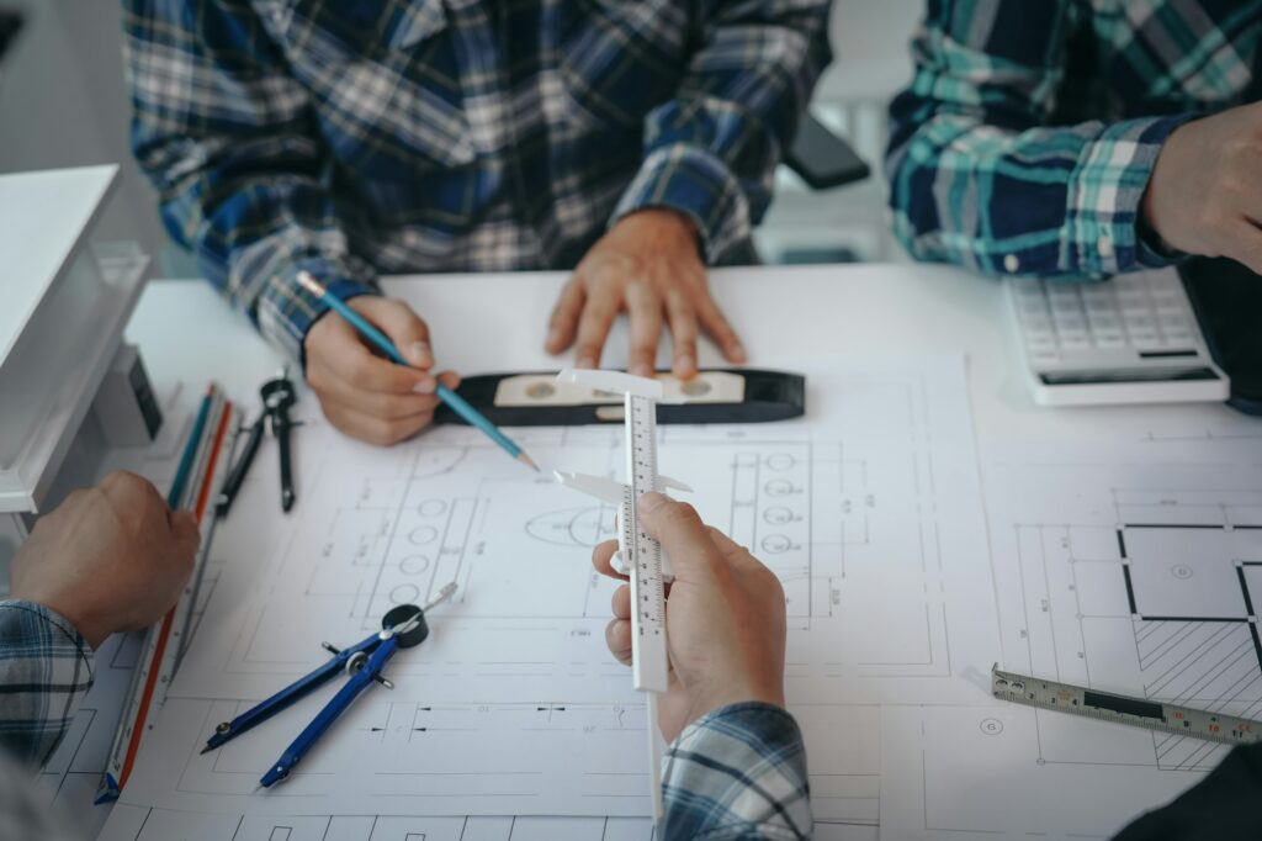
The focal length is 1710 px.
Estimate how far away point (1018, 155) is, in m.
1.04
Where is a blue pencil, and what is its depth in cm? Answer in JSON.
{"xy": [399, 360], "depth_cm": 103.6}
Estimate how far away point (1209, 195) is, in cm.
93.7
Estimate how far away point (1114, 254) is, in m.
1.00
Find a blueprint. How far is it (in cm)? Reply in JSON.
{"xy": [549, 615], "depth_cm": 91.4}
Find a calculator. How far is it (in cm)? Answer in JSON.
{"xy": [1113, 343], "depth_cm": 100.8}
